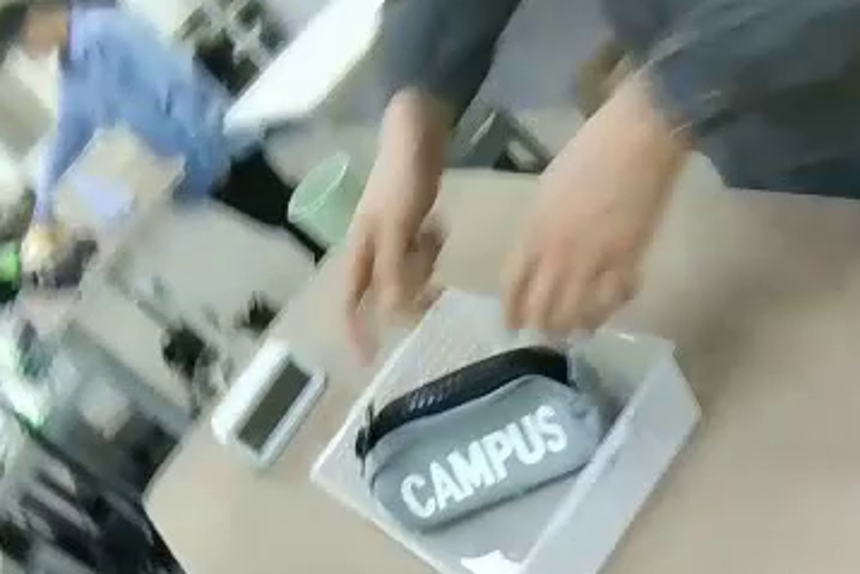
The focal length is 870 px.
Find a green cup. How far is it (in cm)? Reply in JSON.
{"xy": [323, 202], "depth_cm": 92.2}
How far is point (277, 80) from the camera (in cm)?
217.4
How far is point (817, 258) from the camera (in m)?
0.617
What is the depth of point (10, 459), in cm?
212.3
